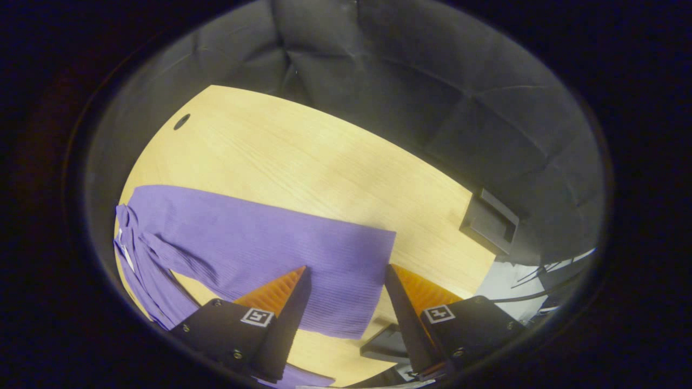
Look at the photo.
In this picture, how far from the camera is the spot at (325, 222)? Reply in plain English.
The spot at (325, 222) sits about 15.2 cm away.

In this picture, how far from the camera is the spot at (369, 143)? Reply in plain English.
The spot at (369, 143) sits about 17.8 cm away.

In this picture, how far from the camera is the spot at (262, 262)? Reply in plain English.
The spot at (262, 262) sits about 14.3 cm away.

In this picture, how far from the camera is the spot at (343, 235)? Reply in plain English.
The spot at (343, 235) sits about 14.9 cm away.

